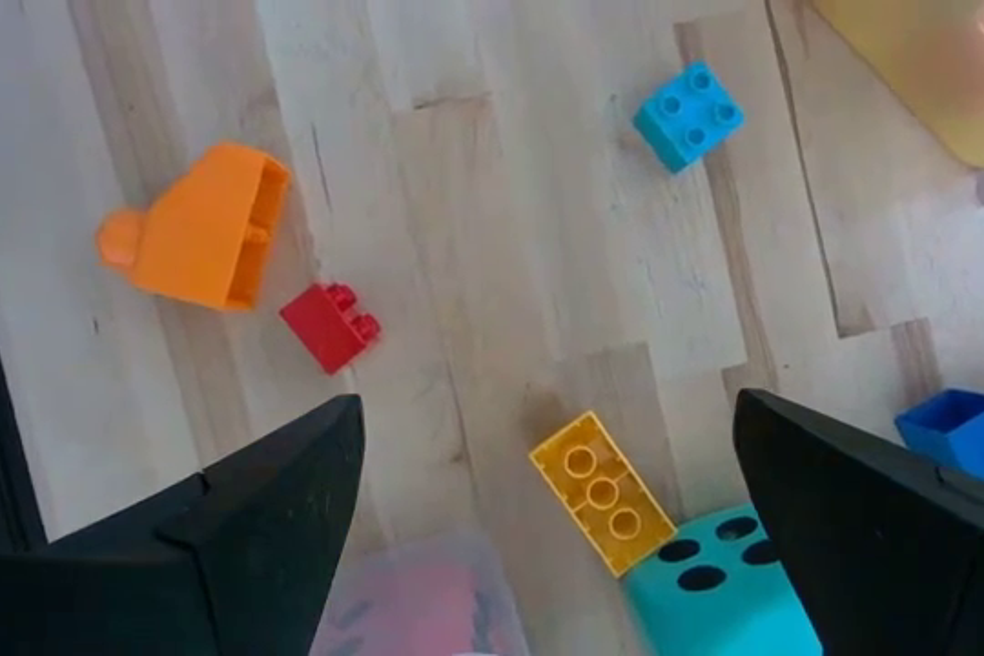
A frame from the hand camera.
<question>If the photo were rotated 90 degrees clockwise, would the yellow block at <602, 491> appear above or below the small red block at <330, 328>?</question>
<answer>below</answer>
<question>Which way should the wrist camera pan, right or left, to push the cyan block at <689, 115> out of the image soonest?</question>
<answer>left</answer>
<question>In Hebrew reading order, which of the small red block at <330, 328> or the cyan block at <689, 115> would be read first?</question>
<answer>the cyan block</answer>
